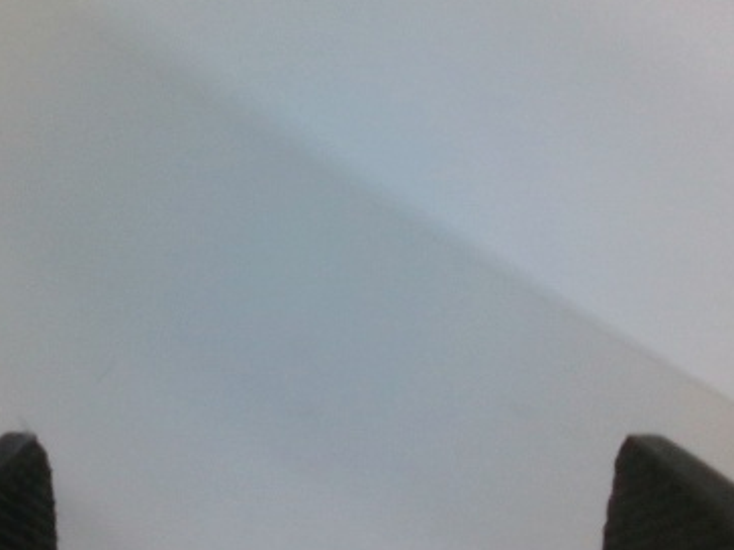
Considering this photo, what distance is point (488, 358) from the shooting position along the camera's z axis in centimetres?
55.6

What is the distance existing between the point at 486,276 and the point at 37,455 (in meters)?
0.508

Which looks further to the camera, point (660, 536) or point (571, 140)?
point (571, 140)

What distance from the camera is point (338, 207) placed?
1.976ft

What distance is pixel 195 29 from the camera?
57.3 centimetres

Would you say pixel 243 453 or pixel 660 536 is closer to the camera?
pixel 660 536

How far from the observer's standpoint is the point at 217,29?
1.858ft

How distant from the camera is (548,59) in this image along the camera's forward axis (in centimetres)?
50.1

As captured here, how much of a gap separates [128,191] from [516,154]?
234 millimetres

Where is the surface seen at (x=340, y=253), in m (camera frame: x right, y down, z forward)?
(-0.017, -0.013, 0.576)

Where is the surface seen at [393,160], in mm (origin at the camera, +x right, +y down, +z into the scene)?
(16, -72, 579)

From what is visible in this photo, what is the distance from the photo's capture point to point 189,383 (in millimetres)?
480

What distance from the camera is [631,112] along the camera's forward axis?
1.645 feet

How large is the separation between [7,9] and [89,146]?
0.471 ft

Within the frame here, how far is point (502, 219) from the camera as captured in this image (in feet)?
1.880

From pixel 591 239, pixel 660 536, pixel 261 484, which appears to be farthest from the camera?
pixel 591 239

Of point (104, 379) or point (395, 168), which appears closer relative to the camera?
point (104, 379)

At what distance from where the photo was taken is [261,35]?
1.828ft

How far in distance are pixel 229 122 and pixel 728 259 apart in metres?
0.312

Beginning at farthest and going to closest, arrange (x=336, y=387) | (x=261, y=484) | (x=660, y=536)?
(x=336, y=387)
(x=261, y=484)
(x=660, y=536)

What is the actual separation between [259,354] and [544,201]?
0.632ft

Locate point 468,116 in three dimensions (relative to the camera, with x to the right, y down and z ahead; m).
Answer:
(0.059, -0.093, 0.539)

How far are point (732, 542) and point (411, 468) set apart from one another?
15.88 inches
